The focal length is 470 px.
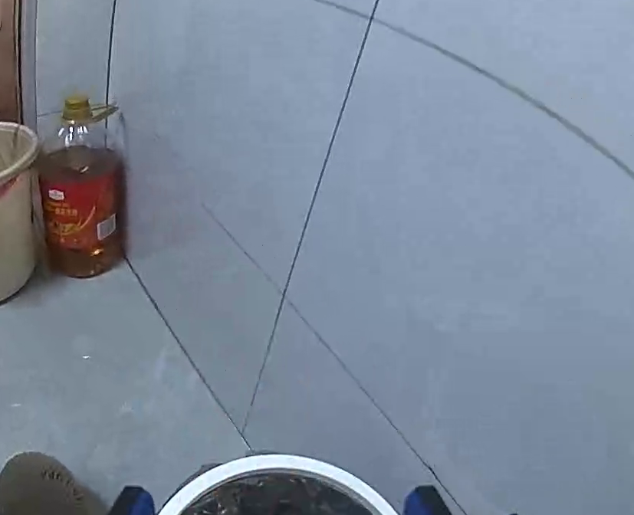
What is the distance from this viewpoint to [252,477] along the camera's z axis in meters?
0.373

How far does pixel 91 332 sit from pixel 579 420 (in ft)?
2.534

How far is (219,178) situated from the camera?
56.1 centimetres

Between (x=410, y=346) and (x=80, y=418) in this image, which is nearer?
(x=410, y=346)

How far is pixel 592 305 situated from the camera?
25.1cm

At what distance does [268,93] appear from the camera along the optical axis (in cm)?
44.9

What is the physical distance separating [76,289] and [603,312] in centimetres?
87.6

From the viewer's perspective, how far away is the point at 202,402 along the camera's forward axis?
2.380ft

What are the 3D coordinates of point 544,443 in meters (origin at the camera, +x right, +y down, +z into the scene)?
(0.167, 0.123, 0.289)

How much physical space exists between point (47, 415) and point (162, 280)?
30.9cm

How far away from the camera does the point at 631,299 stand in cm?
22.9

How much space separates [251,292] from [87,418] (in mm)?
351

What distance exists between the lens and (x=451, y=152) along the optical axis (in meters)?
0.311

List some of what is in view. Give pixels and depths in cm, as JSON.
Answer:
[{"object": "brown slipper", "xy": [42, 506], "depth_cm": 39.7}, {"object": "oil bottle", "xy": [80, 195], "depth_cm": 75.6}, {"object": "tiled wall", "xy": [517, 161], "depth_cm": 27.4}, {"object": "white-rimmed trash bin", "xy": [387, 513], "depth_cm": 37.1}]

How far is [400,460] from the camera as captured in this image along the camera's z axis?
418 mm

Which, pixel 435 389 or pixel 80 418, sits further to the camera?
pixel 80 418

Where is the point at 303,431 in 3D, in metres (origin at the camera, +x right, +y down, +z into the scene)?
(-0.016, 0.212, 0.545)

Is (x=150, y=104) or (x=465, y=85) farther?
(x=150, y=104)
